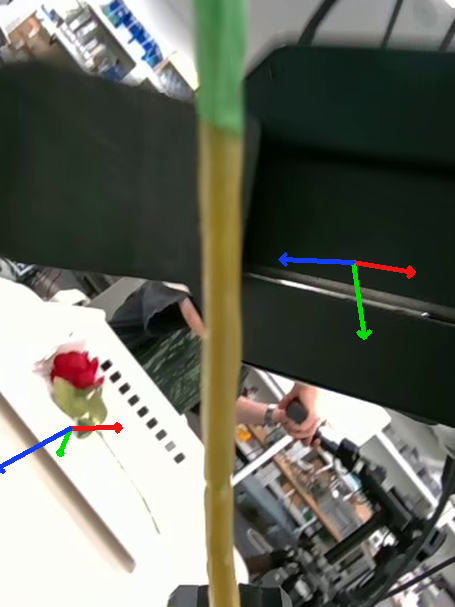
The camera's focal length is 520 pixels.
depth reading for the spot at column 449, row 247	89 mm
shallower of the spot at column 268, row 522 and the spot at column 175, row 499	the spot at column 175, row 499
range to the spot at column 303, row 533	4771 mm
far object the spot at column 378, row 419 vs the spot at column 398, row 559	the spot at column 378, row 419
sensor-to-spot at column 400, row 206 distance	92 mm
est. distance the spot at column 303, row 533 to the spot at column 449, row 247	5231 mm
